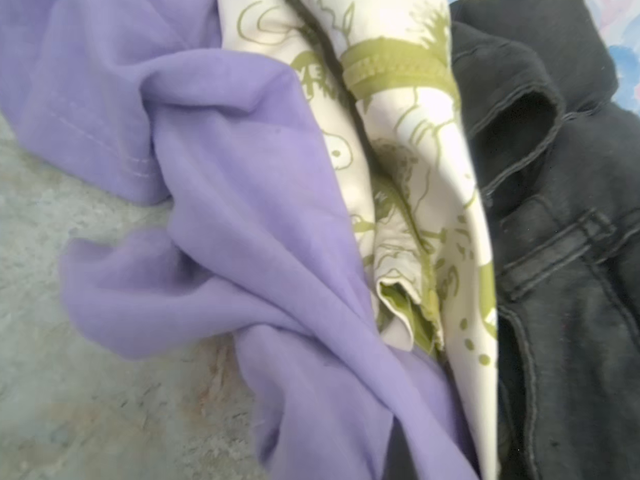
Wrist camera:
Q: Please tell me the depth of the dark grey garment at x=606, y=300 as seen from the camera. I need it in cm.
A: 11.4 centimetres.
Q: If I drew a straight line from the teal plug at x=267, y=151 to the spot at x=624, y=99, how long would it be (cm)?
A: No teal plug visible.
